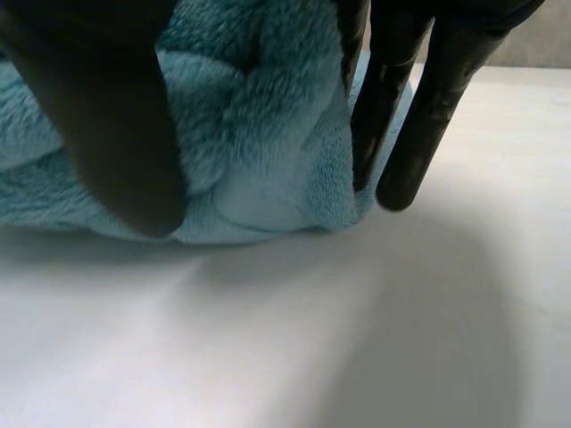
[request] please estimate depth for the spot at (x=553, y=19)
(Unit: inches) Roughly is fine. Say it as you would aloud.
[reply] Nineteen inches.
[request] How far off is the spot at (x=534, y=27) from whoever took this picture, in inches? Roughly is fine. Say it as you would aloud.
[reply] Twenty inches.
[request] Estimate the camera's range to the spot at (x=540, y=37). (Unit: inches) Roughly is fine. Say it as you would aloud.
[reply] Twenty inches.
